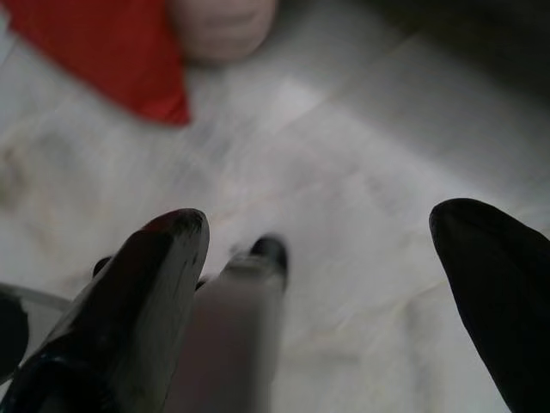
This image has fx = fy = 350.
[request] What's the range from the camera to point x=452, y=233? Give it in cm.
[reply] From the lens, point x=452, y=233 is about 9.0 cm away.
[request] Along the viewing direction, how far away is point x=235, y=217? Give it in cm.
[reply] From where the picture was taken, point x=235, y=217 is about 64.3 cm away.
[request] What depth does the camera see point x=330, y=370 at? Give it in cm.
[reply] Point x=330, y=370 sits 63.3 cm from the camera.
[request] Could you check which is nearer to the camera, point x=173, y=318 or point x=171, y=100?
[reply] Comparing point x=173, y=318 and point x=171, y=100, the smaller distance from the camera belongs to point x=173, y=318.
